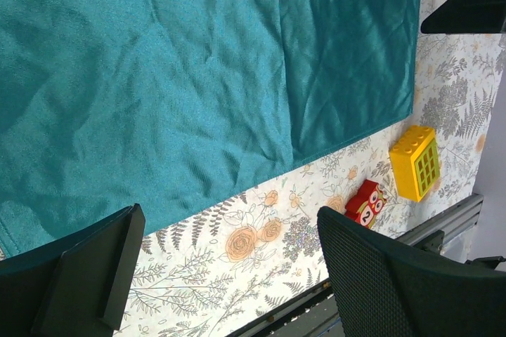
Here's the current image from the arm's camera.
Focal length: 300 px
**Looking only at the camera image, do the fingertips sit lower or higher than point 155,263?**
Higher.

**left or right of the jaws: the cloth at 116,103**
Left.

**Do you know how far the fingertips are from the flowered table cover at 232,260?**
Approximately 7.2 inches.

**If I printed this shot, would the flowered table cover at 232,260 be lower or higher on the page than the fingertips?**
Lower.

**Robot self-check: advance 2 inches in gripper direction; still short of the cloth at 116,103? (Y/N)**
Y.

